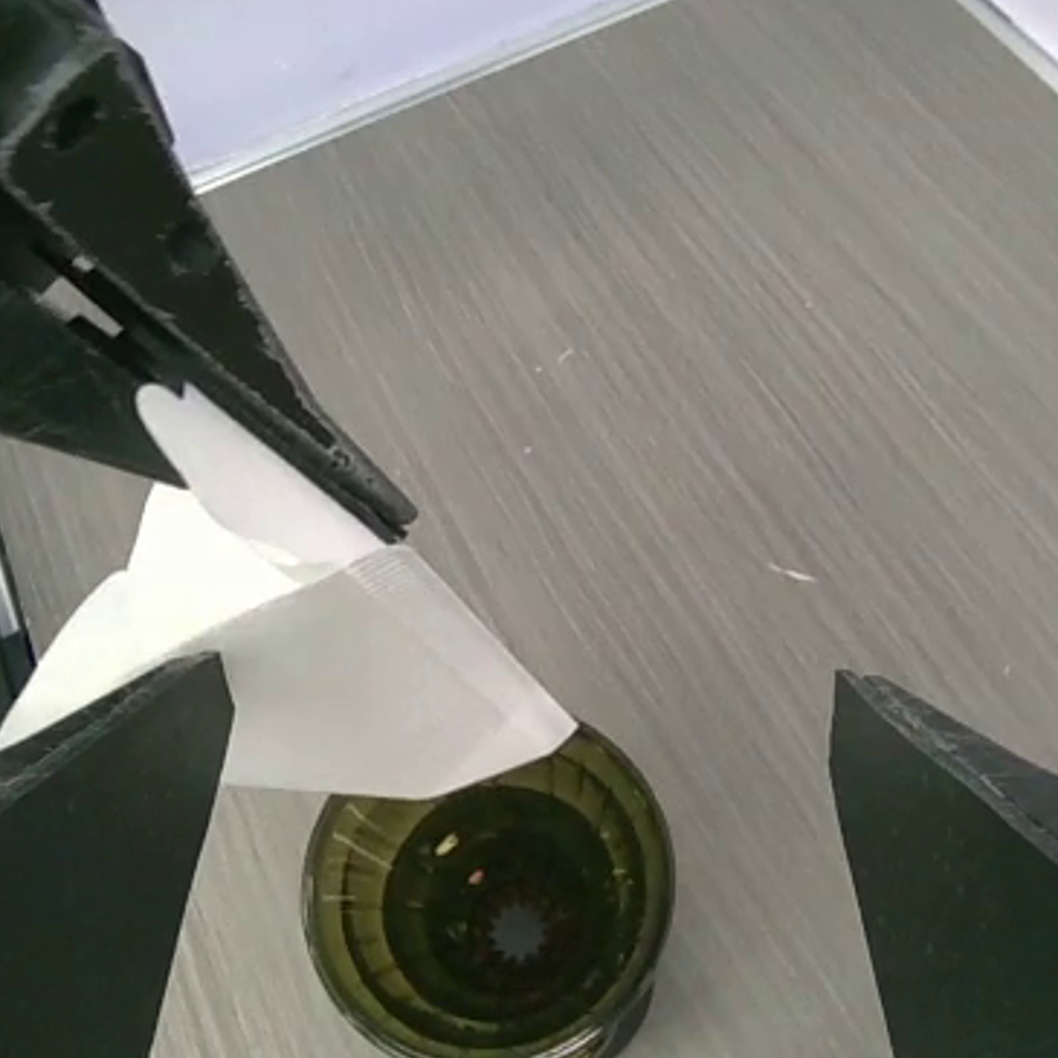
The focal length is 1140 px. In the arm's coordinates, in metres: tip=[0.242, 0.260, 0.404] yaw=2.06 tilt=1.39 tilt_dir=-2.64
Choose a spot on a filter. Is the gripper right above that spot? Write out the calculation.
Filter: pixel (311, 662)
Going straight down, the gripper lands at: (596, 972)
Error right in the image ≈ -0.039 m
Error up in the image ≈ 0.021 m
Image right, in the arm's axes = (cos(yaw), sin(yaw)) = (cos(2.06), sin(2.06)) = (-0.470, 0.883)
Image up, in the arm's axes = (-sin(yaw), cos(yaw)) = (-0.883, -0.470)
Move = error right × image right + error up × image up = -0.039 × (-0.470, 0.883) + 0.021 × (-0.883, -0.470) = (0.000, -0.044) m
Target = tip + move = (0.242, 0.260) + (0.000, -0.044) = (0.242, 0.216) m
Length of the move = √(0.000² + (-0.044)²) = 0.044 m
Lined up (within 0.02 m)? 0.044 ≥ 0.02, so no
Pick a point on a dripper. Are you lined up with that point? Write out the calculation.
Dripper: pixel (488, 891)
Going straight down, the gripper lands at: (596, 972)
Error right in the image ≈ -0.039 m
Error up in the image ≈ 0.035 m
Image right, in the arm's axes = (cos(yaw), sin(yaw)) = (cos(2.06), sin(2.06)) = (-0.470, 0.883)
Image up, in the arm's axes = (-sin(yaw), cos(yaw)) = (-0.883, -0.470)
Move = error right × image right + error up × image up = -0.039 × (-0.470, 0.883) + 0.035 × (-0.883, -0.470) = (-0.013, -0.051) m
Target = tip + move = (0.242, 0.260) + (-0.013, -0.051) = (0.229, 0.209) m
Length of the move = √((-0.013)² + (-0.051)²) = 0.053 m
Lined up (within 0.02 m)? 0.053 ≥ 0.02, so no
